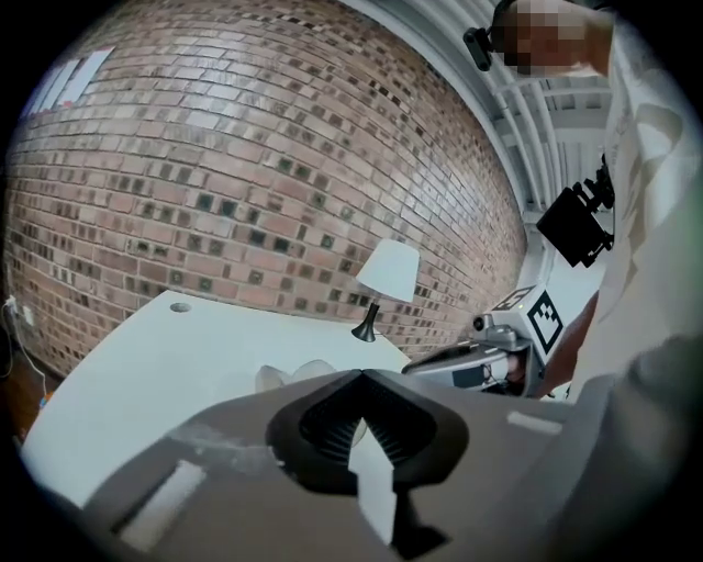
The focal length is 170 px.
From where the camera sits, does the surface at <464, 203> lie nearer than the case at <268, 380>? No
So how far away from us is the surface at <410, 317> in this picture? 0.84 m
What's the depth of the surface at <337, 133> in this frame? 0.45 m
I need the actual distance from the case at <268, 380> to the surface at <464, 203>, not the on-screen one. 1.17 m
distance camera the surface at <223, 210> 0.37 m
What's the depth of the surface at <245, 381> in this frame? 0.24 m
Guess how far the surface at <482, 263> is from the lens. 1.11 m
